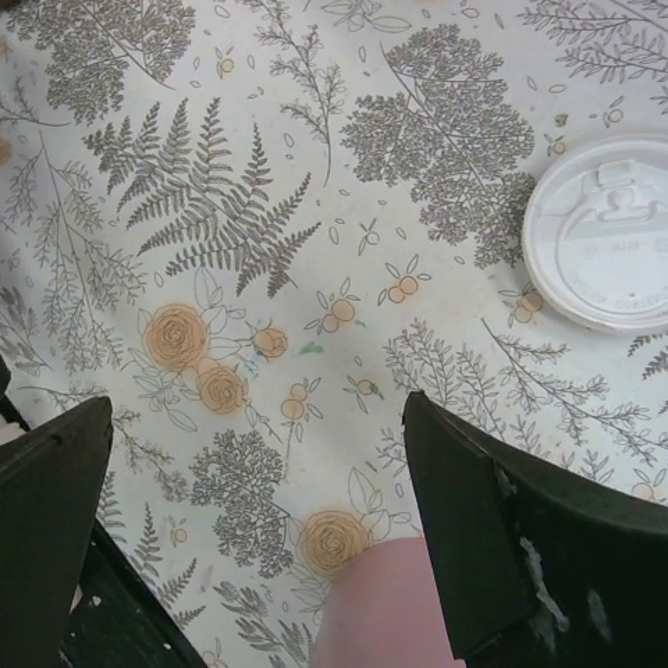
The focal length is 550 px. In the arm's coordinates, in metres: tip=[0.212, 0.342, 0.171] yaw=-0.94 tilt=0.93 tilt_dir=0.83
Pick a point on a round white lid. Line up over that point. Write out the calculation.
Round white lid: at (615, 219)
Going straight down, the gripper lands at: (334, 385)
Gap right in the image ≈ 0.134 m
Gap up in the image ≈ 0.080 m
Image right, in the arm's axes = (cos(yaw), sin(yaw)) = (cos(-0.94), sin(-0.94)) = (0.590, -0.808)
Image up, in the arm's axes = (-sin(yaw), cos(yaw)) = (0.808, 0.590)
Move = gap right × image right + gap up × image up = 0.134 × (0.590, -0.808) + 0.080 × (0.808, 0.590) = (0.144, -0.061) m
New position = tip + move = (0.212, 0.342) + (0.144, -0.061) = (0.356, 0.281) m
Distance to move = √(0.144² + (-0.061)²) = 0.156 m
Already lined up (within 0.02 m)? 0.156 ≥ 0.02, so no
